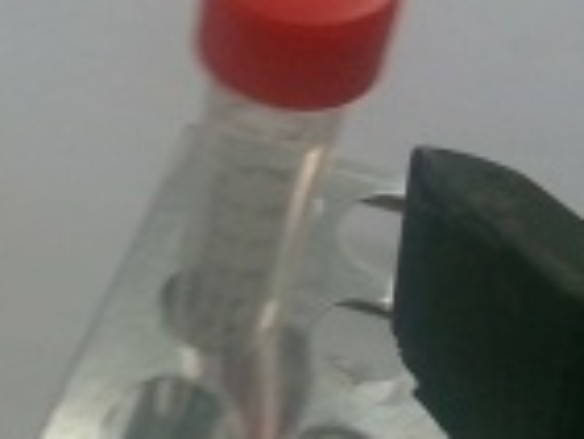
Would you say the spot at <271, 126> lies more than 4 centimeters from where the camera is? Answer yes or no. Yes.
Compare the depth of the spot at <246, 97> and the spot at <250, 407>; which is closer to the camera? spot at <246, 97>
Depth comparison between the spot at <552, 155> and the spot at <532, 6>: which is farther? spot at <532, 6>
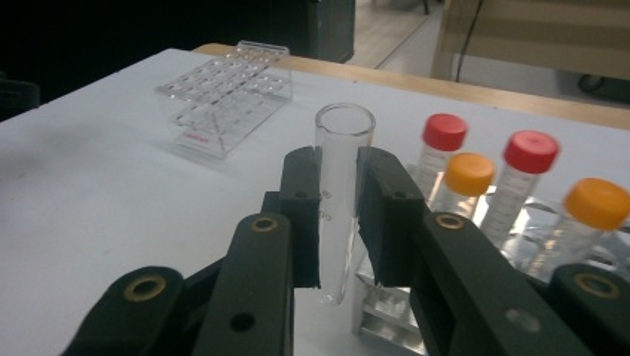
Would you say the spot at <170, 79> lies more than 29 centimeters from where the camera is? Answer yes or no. Yes.
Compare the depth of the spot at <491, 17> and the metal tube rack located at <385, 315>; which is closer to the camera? metal tube rack located at <385, 315>
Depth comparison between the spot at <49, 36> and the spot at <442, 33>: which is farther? spot at <442, 33>
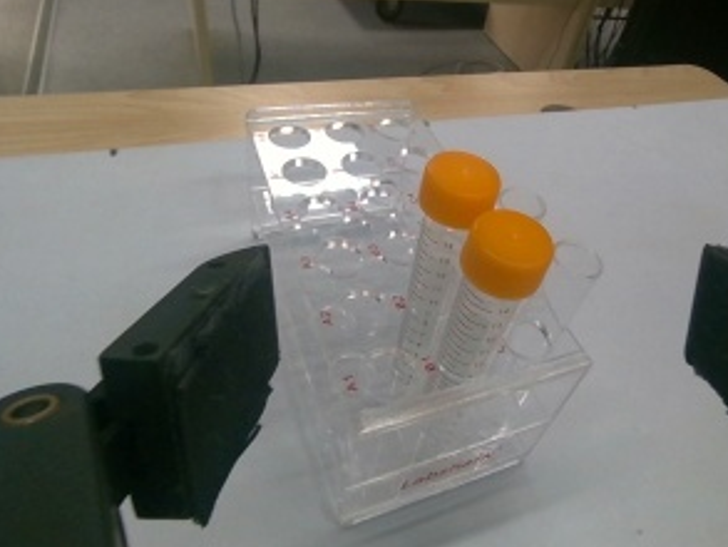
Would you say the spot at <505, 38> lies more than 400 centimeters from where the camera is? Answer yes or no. No.
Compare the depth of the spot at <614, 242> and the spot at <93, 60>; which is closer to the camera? spot at <614, 242>
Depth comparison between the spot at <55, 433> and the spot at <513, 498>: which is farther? spot at <513, 498>
